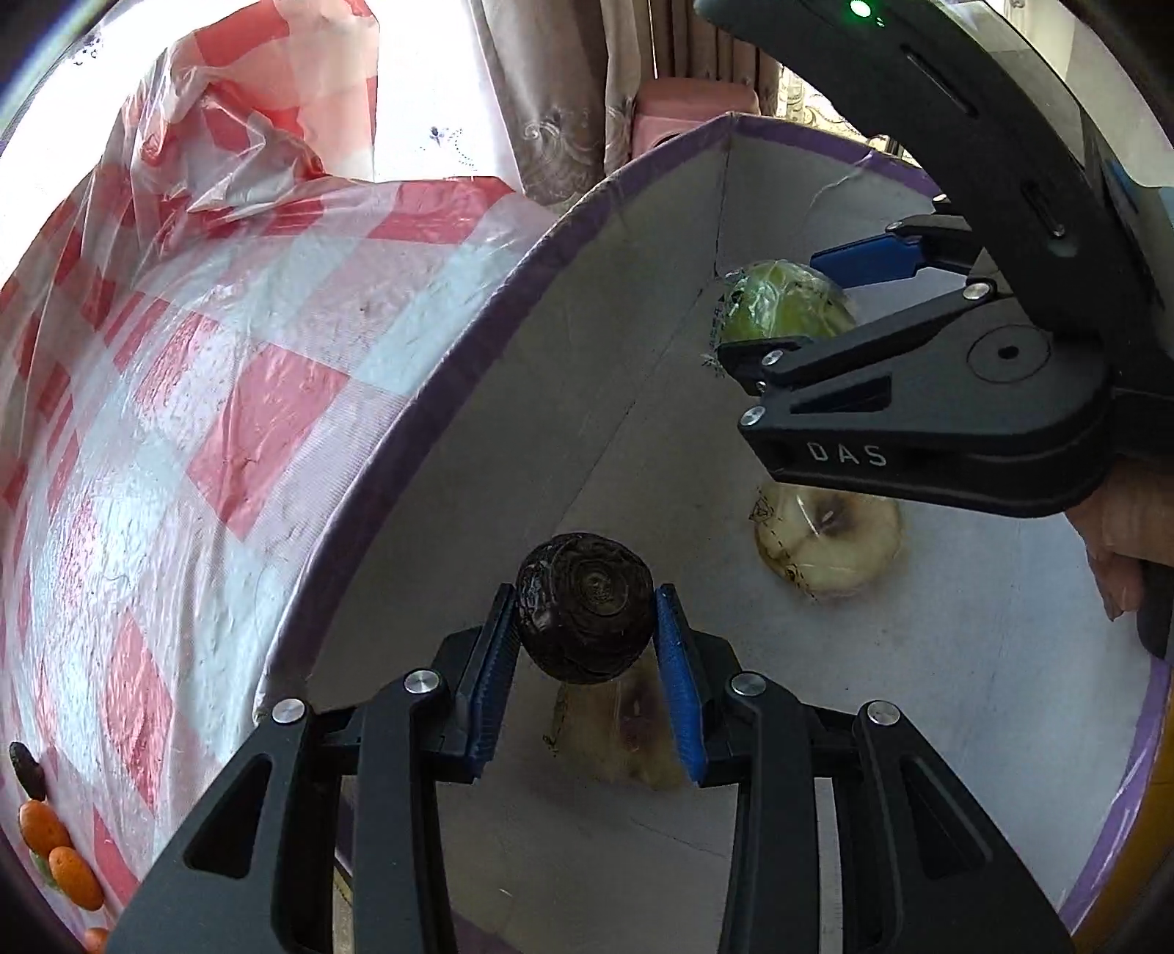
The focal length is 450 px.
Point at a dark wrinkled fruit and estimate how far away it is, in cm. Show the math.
Location: (585, 591)
Endpoints: (580, 533), (592, 683)
Span in the image = √((592 - 580)² + (683 - 533)²) = 150 px
Actual span ≈ 3.9 cm
Depth = focal length × actual span / span in the image = 450 × 3.9 / 150 = 11.7 cm
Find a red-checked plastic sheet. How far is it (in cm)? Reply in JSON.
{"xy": [221, 319], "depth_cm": 14.3}
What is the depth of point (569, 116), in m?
0.71
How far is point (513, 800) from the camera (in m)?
0.15
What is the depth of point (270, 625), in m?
0.09
